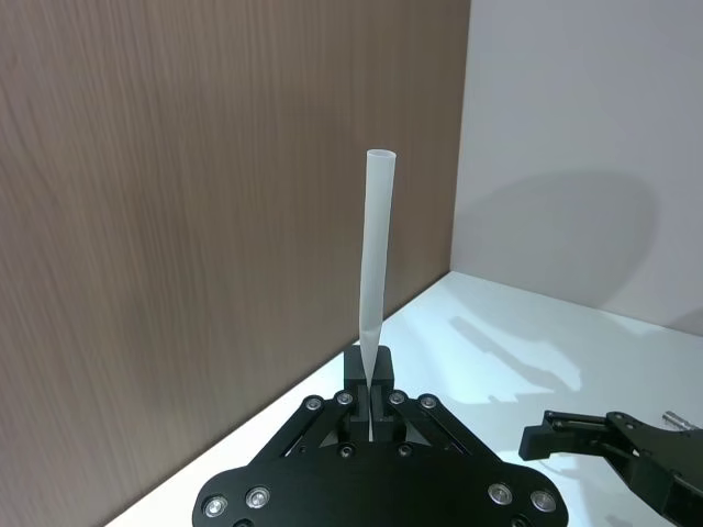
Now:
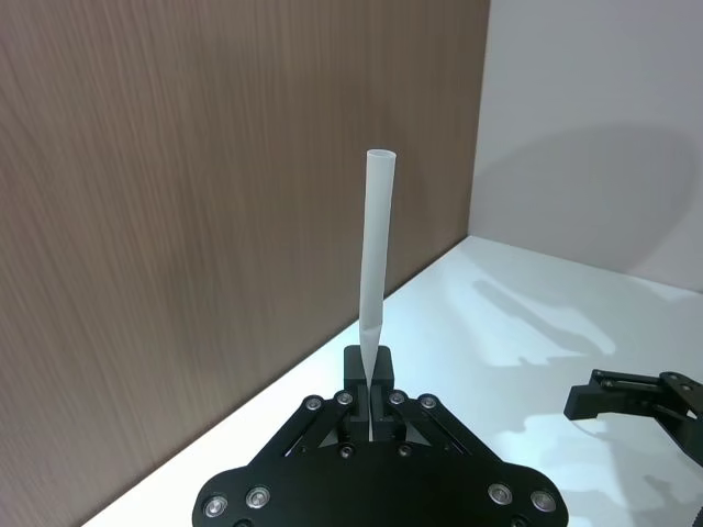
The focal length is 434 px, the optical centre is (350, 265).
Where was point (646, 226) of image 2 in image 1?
[614, 266]
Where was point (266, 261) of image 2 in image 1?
[255, 296]
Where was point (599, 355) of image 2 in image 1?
[565, 391]
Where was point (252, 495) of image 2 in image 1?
on the gripper
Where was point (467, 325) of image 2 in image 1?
[446, 358]
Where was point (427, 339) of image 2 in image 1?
[408, 371]
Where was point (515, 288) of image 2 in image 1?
[493, 322]
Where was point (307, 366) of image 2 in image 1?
[291, 396]
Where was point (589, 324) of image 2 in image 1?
[561, 358]
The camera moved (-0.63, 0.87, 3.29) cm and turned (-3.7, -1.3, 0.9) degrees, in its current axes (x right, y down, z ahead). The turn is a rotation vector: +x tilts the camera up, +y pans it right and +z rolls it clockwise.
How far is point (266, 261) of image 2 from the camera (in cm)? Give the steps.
Match in image 1: (255, 296)
Lens distortion: small
Without the rotation = (255, 296) rotated by (3.7, 1.3, -0.9) degrees = (266, 269)
Shift in y = 269 - 261 = 8 px, too small to triangulate
Depth by eye ~ 45.2 cm
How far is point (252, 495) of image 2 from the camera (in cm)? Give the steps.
Match in image 1: it moves with the camera, so can't triangulate
Depth by eye ~ 12.0 cm
